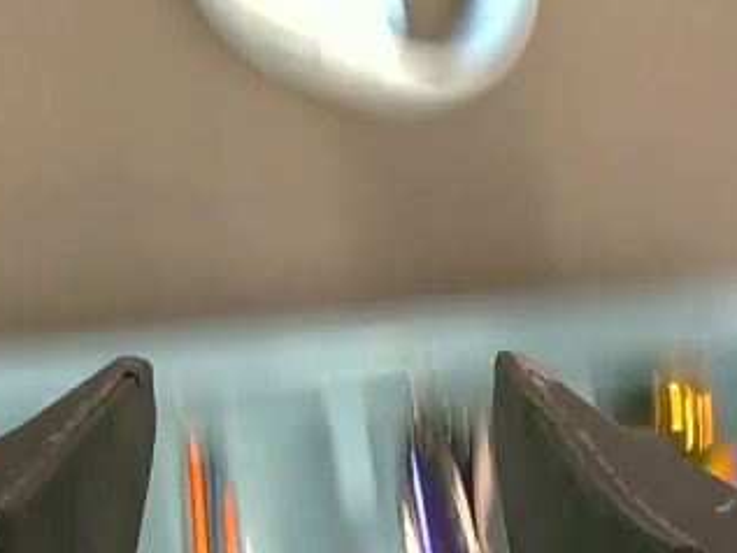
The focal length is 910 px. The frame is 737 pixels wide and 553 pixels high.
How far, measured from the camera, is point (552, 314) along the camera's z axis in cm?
52.4

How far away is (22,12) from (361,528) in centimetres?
32.5

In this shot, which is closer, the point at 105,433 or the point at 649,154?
the point at 105,433

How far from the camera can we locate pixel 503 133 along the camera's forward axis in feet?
1.802

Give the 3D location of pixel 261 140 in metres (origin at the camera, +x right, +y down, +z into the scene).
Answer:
(-0.060, -0.075, 0.499)

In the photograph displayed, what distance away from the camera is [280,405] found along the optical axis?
18.25 inches

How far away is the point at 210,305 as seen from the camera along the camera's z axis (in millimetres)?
469

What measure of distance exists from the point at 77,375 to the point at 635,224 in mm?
340

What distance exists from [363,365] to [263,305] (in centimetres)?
6.1

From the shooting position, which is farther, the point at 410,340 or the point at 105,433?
the point at 410,340

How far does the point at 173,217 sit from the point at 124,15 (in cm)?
11.9

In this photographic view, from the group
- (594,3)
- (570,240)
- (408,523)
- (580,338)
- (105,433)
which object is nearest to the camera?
(105,433)

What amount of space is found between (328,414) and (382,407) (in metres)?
0.029

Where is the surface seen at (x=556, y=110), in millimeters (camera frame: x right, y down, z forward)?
(115, -102, 565)

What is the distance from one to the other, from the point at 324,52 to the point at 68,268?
6.62 inches

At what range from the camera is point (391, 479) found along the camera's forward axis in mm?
468

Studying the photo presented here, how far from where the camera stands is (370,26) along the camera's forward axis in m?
0.450

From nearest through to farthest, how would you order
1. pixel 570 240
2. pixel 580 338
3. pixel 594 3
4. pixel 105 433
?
1. pixel 105 433
2. pixel 580 338
3. pixel 570 240
4. pixel 594 3

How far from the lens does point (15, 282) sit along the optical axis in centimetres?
44.1

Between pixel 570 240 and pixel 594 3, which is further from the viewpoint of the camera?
pixel 594 3

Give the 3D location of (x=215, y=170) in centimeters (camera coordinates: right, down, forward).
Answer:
(-8.3, -5.7, 48.7)

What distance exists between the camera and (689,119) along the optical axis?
59.5 cm

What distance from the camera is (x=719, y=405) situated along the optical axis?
1.679 feet
